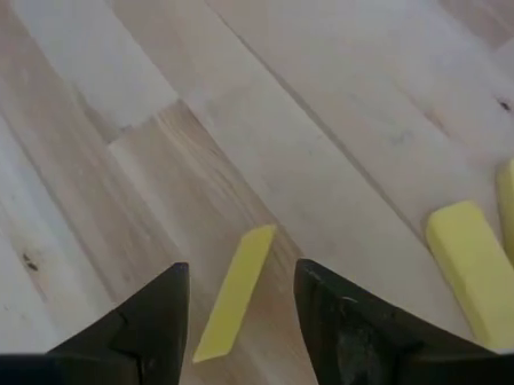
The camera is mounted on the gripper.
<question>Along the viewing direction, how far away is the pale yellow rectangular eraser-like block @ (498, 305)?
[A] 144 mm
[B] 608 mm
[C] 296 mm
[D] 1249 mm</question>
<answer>A</answer>
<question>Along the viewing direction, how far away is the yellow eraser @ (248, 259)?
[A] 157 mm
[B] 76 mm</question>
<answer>A</answer>
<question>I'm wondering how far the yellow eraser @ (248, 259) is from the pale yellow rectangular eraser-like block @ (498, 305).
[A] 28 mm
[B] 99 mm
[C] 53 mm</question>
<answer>B</answer>
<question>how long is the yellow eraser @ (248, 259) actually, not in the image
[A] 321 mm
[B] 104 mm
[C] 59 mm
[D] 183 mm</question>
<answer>C</answer>
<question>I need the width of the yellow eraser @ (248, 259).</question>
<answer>12 mm</answer>
